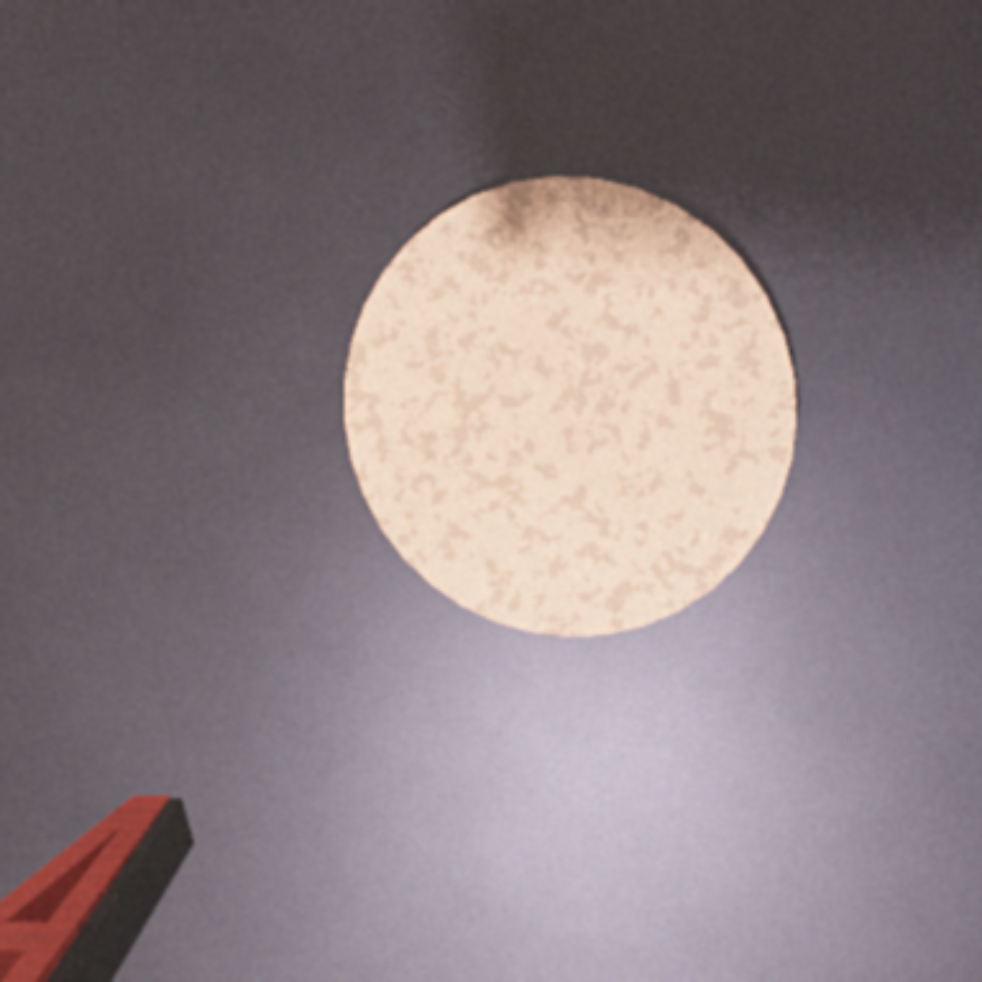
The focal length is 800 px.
Depth estimate for the coaster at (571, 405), please.
6.7 inches
Should the end effector go left or right so it's aligned with the coaster?
Left
Please estimate how far the surface at (34, 157) lies ahead of the gripper tips along its pointing axis.
5.2 inches
